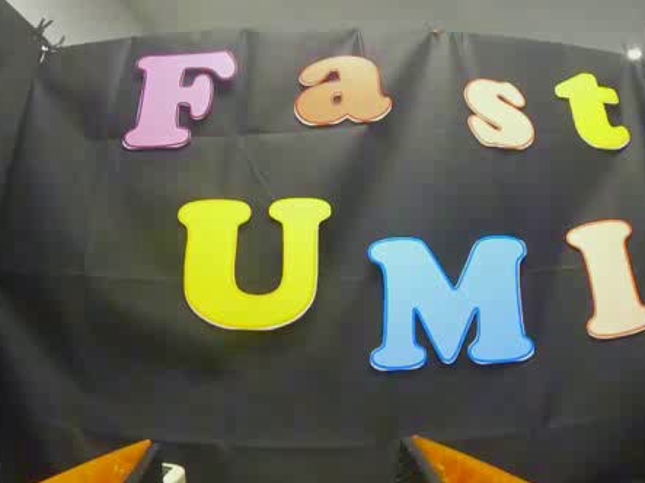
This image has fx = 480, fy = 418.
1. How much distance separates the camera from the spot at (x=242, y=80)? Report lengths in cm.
110.9 cm
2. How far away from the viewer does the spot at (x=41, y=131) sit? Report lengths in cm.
101.9 cm
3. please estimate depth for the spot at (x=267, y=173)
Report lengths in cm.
101.4 cm
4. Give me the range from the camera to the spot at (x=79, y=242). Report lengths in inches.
36.4 in
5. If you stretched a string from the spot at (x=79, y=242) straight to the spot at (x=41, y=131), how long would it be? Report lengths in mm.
381 mm
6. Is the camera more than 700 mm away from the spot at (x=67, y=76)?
yep
